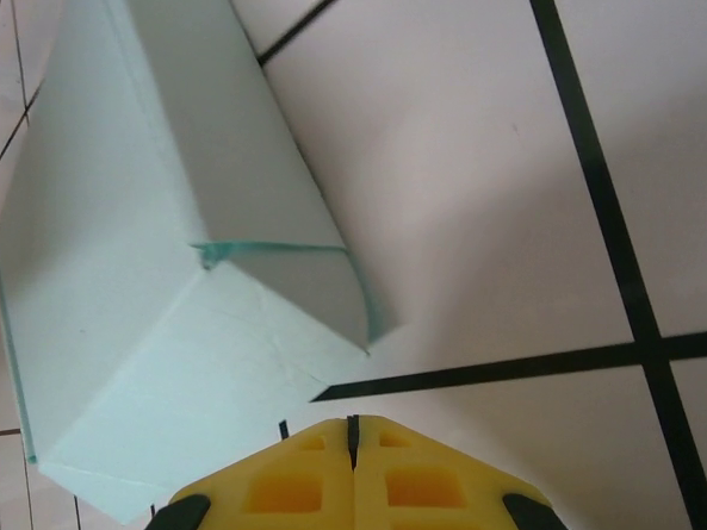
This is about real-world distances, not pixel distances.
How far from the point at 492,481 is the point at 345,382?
0.062 metres

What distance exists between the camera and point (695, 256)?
74 millimetres

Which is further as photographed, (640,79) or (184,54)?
(184,54)

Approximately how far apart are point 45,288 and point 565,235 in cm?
15.8

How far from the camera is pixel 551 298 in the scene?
0.089 metres

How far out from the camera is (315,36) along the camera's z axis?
0.418 ft

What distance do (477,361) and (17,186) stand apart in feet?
0.579

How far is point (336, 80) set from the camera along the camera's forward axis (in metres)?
0.123

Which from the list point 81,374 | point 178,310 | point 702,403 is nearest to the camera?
point 702,403

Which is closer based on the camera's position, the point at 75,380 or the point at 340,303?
the point at 340,303

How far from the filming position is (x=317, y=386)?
11.9 cm

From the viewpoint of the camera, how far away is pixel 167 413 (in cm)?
12.6

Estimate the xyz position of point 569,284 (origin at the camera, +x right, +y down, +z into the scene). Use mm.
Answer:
(39, 4, 86)

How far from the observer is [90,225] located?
12.7cm

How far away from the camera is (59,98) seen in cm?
14.0

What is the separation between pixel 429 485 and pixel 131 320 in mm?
79

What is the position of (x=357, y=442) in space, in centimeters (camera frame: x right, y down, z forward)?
(0.1, 2.9, 7.8)

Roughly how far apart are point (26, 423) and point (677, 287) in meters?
0.209

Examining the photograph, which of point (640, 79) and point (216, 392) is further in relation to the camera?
point (216, 392)

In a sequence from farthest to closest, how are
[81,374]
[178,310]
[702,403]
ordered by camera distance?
[81,374]
[178,310]
[702,403]

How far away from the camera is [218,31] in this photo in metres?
0.133

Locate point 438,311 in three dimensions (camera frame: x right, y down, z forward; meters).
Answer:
(0.019, 0.010, 0.105)

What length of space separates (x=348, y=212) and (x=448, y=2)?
5.2cm
